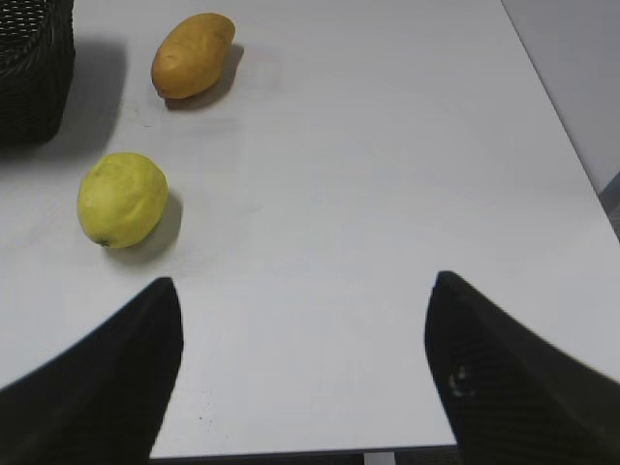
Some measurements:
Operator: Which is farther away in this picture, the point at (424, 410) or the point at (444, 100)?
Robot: point at (444, 100)
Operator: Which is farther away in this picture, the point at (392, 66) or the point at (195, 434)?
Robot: point at (392, 66)
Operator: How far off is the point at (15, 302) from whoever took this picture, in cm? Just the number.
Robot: 34.5
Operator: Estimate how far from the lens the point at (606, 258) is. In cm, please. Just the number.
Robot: 37.1
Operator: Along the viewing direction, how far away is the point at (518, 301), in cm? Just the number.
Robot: 34.8
